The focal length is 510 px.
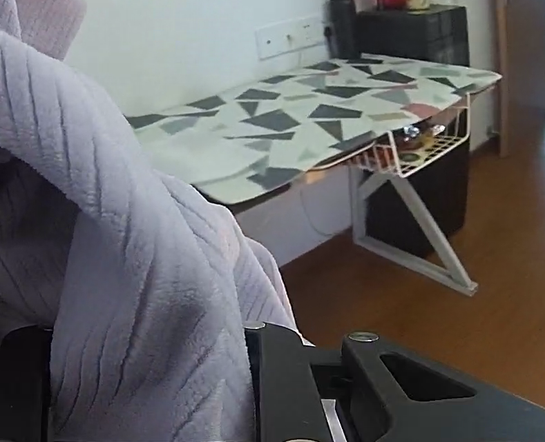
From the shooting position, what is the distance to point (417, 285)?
1861 millimetres

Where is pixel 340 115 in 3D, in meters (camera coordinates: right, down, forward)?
(0.171, -0.251, 1.239)

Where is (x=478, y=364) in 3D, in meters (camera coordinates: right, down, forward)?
(0.672, 0.454, 1.522)

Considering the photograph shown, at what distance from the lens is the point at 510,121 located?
2.64 meters

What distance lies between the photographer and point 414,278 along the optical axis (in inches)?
74.41

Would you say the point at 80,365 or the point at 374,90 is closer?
the point at 80,365

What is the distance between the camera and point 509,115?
2.62 metres

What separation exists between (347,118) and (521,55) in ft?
6.41

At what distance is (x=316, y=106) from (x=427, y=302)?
0.88 m

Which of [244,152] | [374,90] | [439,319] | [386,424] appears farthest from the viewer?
[439,319]

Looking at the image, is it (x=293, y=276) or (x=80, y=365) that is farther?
(x=293, y=276)

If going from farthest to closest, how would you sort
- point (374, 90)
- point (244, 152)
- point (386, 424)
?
point (374, 90)
point (244, 152)
point (386, 424)

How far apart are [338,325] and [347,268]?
0.972 ft

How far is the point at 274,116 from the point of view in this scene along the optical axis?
1.26 m

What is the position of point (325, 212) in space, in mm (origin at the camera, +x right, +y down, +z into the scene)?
(198, -31, 1917)

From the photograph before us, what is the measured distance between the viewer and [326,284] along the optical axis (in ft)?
6.25

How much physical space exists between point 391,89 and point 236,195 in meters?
0.66

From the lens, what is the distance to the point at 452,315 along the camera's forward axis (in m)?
1.73

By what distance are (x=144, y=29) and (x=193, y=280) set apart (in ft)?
4.18

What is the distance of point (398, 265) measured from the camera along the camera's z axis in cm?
193.8

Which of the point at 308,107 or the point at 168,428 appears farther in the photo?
the point at 308,107

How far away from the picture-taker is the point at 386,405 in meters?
0.07

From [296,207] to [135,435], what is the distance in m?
1.73
